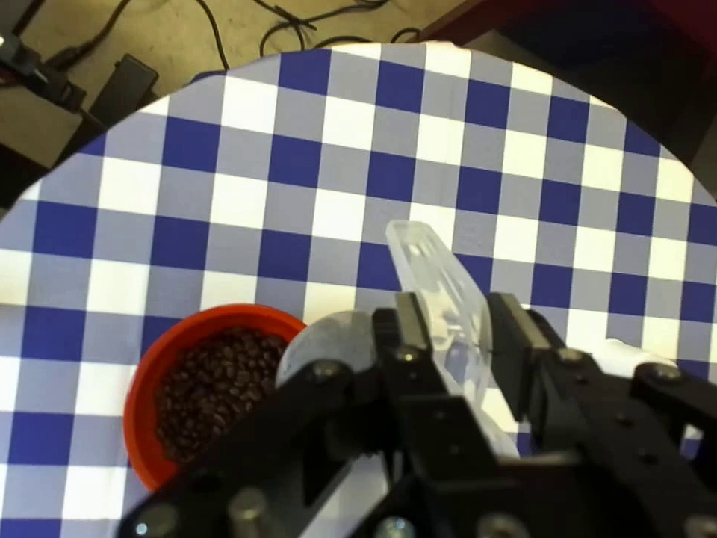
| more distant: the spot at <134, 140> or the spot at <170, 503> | The spot at <134, 140> |
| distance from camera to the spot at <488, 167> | 0.51 m |
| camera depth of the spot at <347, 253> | 0.48 m |
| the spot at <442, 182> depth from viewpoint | 0.50 m |
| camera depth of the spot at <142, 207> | 0.44 m |
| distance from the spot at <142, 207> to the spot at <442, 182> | 0.26 m |
